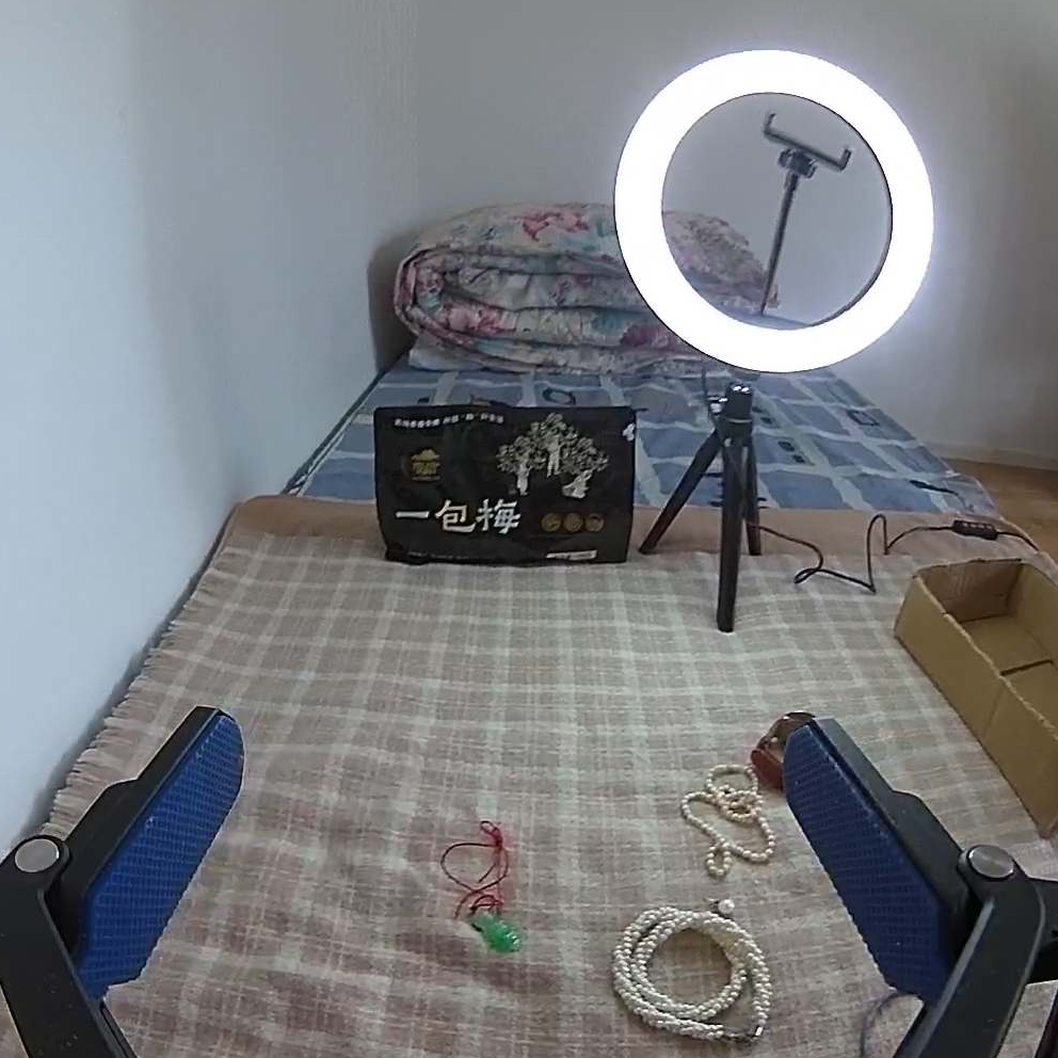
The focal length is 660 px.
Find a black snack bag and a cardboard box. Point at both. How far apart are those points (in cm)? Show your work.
Black snack bag: pixel (501, 486), depth ≈ 58.5 cm
Cardboard box: pixel (1052, 693), depth ≈ 40.9 cm
Difference across the image ≈ 50.9 cm
Depth difference = 58.5 − 40.9 = 17.6 cm
Straight-line distance = √(difference across the image² + depth difference²) = √(50.9² + 17.6²) = 53.9 cm
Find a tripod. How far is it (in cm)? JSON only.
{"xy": [732, 414], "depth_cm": 52.1}
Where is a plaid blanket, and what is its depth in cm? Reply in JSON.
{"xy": [406, 707], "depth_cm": 43.9}
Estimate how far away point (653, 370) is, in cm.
124.9
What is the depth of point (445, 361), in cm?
122.8
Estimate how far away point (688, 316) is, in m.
0.470
